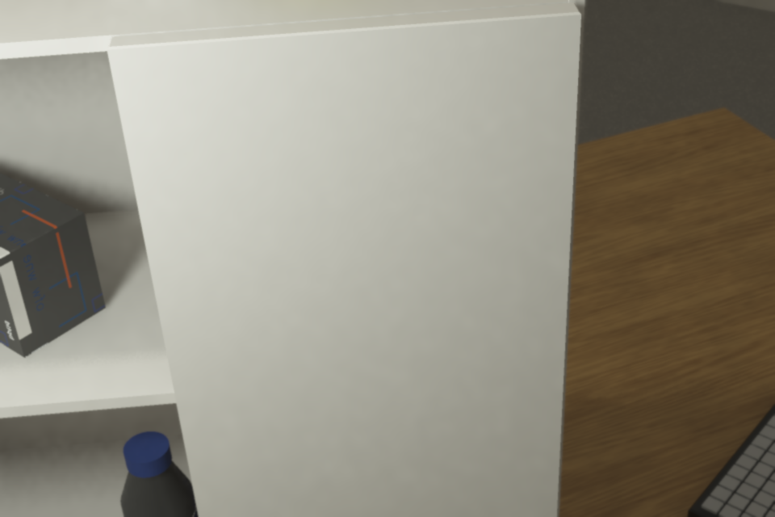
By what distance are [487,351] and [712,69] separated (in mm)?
3187

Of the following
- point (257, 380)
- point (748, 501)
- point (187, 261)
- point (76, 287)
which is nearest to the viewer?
point (187, 261)

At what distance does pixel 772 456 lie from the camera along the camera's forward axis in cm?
122.2

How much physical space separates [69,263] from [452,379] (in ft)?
0.811

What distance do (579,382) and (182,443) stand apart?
559mm

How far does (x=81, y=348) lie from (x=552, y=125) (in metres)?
0.328

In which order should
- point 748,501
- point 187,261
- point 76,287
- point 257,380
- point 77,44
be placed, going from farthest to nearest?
point 748,501 > point 76,287 > point 257,380 > point 187,261 > point 77,44

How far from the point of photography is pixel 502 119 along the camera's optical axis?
57.8 cm

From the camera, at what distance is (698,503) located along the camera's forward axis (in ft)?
3.860

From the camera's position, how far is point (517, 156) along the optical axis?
59.0cm

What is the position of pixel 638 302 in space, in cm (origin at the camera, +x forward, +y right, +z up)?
(148.7, 32.3, -5.7)

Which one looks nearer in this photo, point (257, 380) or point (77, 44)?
point (77, 44)

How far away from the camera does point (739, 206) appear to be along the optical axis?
1.667 m

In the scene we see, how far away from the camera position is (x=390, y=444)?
69.3cm

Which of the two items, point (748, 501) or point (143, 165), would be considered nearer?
point (143, 165)

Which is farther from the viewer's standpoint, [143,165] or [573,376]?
[573,376]

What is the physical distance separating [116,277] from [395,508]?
24.3 cm

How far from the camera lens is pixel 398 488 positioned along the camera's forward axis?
2.341ft

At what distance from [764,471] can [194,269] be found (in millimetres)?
802

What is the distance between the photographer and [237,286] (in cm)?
62.1

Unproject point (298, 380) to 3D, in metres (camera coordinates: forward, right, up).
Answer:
(0.660, -0.051, -0.069)

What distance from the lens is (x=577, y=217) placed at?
166.2 cm

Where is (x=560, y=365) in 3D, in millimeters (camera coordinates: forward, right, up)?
(669, 100, -62)
